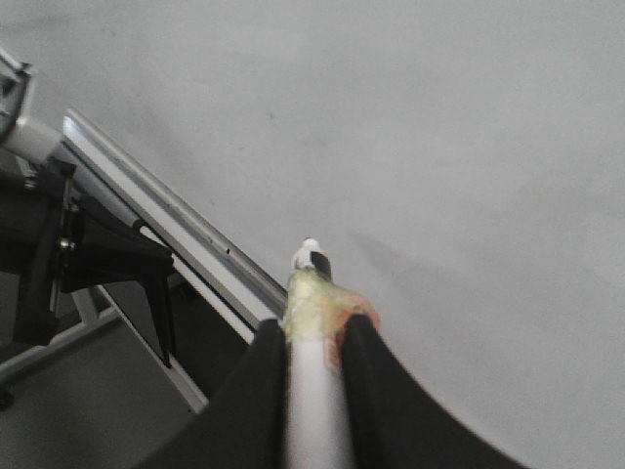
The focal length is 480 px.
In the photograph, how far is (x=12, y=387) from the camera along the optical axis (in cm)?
116.6

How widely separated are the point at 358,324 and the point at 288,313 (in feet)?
0.059

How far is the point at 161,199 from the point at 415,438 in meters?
0.435

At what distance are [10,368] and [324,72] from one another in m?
1.247

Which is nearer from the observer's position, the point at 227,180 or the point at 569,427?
the point at 569,427

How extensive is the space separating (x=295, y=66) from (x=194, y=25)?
0.083 meters

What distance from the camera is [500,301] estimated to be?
196mm

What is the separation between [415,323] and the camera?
24.2 centimetres

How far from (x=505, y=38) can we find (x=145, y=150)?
0.333 meters

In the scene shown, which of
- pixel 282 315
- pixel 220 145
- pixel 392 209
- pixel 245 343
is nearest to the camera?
pixel 392 209

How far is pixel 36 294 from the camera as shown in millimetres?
263

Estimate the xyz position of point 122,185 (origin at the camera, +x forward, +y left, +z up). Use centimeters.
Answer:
(49.6, 20.0, 4.0)

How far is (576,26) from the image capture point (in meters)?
0.135

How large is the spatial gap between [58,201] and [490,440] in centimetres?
27.9

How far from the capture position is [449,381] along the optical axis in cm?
24.1

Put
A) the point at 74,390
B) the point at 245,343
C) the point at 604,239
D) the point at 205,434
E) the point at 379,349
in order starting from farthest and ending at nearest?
the point at 74,390 → the point at 245,343 → the point at 604,239 → the point at 379,349 → the point at 205,434

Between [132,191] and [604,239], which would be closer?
[604,239]

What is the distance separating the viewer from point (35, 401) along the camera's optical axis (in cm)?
114.6

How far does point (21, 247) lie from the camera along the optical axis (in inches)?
10.85

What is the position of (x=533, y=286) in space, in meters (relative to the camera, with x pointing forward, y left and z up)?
(0.181, -0.082, -0.024)

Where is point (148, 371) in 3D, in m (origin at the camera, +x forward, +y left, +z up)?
(1.222, 0.425, -0.375)

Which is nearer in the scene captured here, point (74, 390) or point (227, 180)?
point (227, 180)

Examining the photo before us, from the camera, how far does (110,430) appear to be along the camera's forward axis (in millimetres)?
1105
